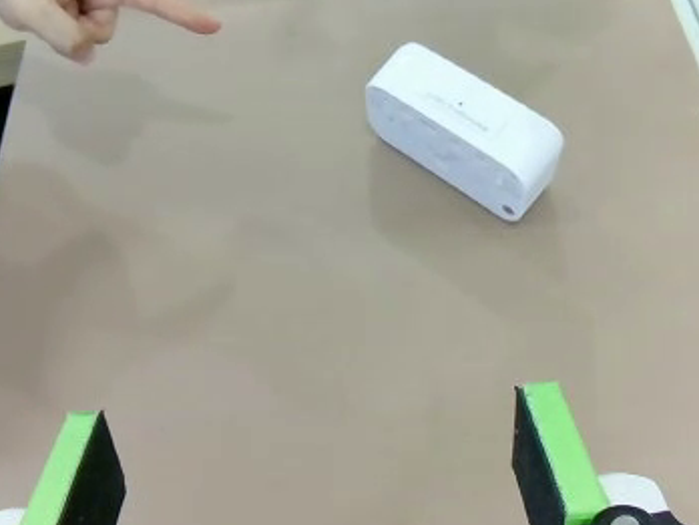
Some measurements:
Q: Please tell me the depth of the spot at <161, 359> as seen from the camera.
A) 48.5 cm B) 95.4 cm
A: A) 48.5 cm
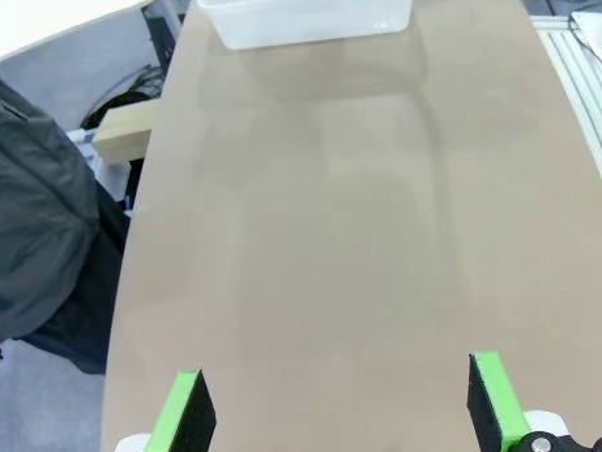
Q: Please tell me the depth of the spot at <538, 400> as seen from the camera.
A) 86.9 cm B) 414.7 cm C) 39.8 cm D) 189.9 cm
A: C) 39.8 cm
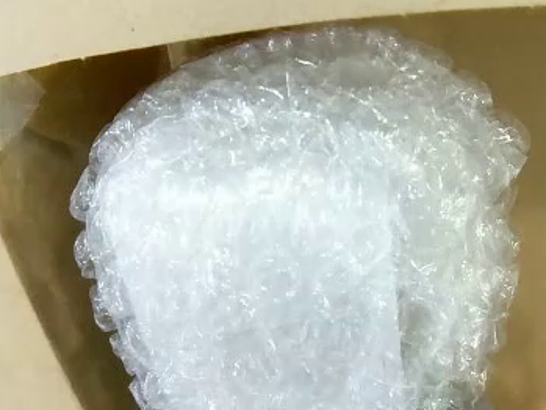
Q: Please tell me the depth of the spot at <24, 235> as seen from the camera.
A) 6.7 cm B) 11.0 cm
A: B) 11.0 cm
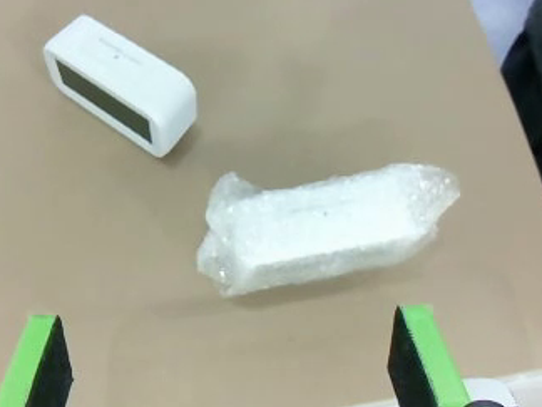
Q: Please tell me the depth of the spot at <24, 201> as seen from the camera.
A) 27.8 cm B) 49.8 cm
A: B) 49.8 cm
